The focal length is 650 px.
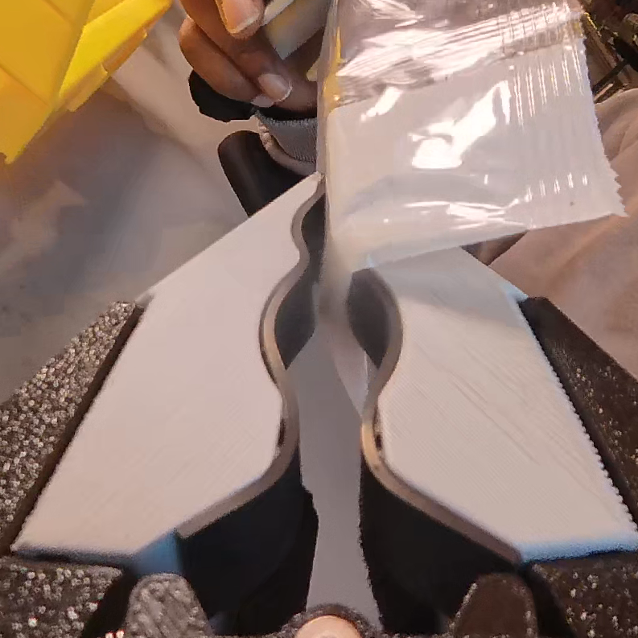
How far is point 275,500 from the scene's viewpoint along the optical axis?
0.241ft

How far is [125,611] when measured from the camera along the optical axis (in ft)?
0.211

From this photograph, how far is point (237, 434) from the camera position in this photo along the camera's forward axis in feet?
0.256

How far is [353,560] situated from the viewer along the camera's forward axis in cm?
26.0

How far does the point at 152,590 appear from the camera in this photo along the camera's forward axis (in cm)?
6.4

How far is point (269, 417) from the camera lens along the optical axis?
0.263 feet

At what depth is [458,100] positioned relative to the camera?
11.2 centimetres
